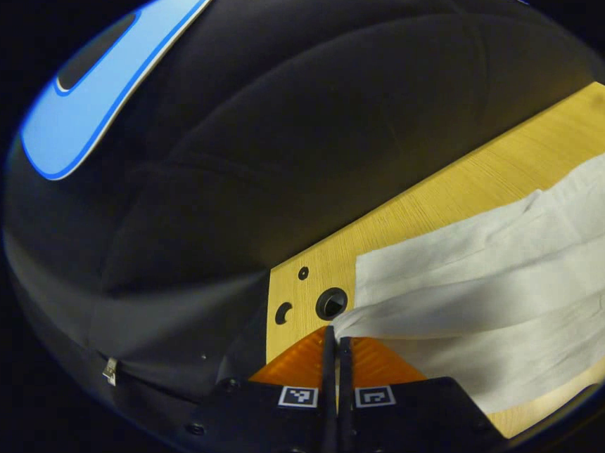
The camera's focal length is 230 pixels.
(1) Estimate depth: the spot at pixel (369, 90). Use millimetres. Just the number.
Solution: 164
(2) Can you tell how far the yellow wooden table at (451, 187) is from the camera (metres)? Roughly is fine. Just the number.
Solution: 0.27
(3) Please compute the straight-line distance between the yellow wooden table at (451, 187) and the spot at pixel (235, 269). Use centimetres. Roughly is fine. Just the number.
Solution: 40
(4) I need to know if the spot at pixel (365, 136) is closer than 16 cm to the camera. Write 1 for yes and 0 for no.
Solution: 0
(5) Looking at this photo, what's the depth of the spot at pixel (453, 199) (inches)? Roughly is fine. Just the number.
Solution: 10
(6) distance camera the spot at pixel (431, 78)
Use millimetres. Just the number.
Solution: 148
